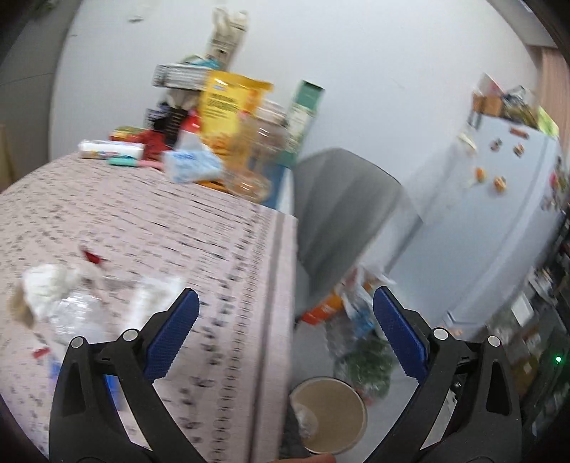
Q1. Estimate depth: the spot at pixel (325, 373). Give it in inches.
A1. 36 inches.

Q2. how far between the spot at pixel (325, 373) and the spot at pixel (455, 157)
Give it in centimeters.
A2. 126 centimeters.

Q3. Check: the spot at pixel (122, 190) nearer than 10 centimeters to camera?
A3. No.

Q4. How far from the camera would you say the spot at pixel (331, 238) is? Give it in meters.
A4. 0.77 meters.

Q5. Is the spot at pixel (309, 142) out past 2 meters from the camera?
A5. No.

